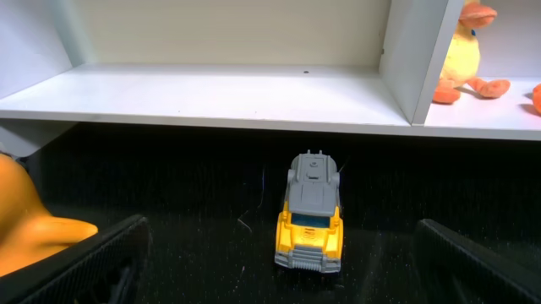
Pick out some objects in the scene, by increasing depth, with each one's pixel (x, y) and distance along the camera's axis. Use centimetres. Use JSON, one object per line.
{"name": "orange plastic object", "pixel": [29, 234], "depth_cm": 19.0}
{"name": "yellow toy truck", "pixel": [309, 230], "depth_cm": 22.9}
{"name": "white shelf", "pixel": [515, 111], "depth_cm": 29.2}
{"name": "orange plastic object", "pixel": [537, 91], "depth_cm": 29.2}
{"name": "yellow plush duck", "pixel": [461, 66], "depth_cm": 31.2}
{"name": "white shelf", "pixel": [330, 99], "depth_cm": 33.7}

